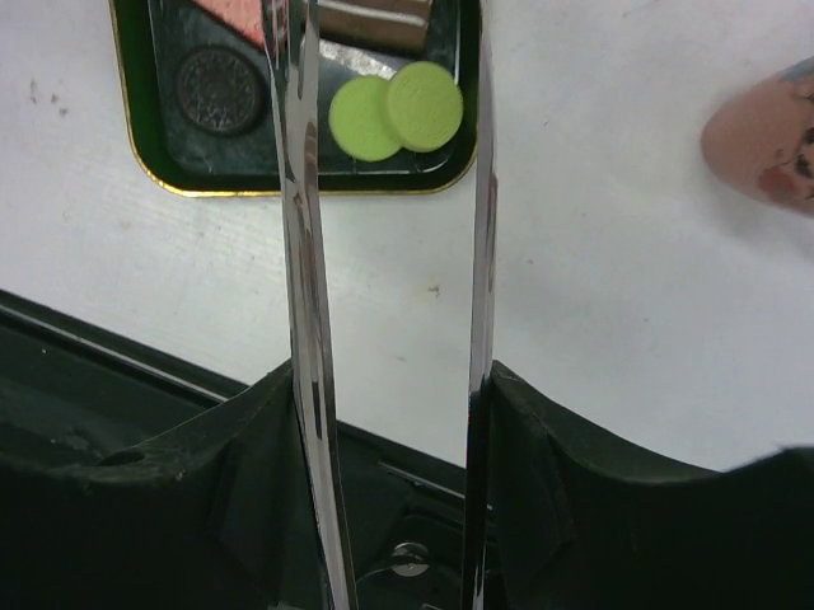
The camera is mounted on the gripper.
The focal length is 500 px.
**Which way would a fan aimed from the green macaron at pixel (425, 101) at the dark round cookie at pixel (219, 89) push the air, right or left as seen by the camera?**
Left.

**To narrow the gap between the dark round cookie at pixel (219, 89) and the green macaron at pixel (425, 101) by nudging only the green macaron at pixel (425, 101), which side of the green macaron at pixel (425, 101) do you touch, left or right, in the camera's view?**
Right.

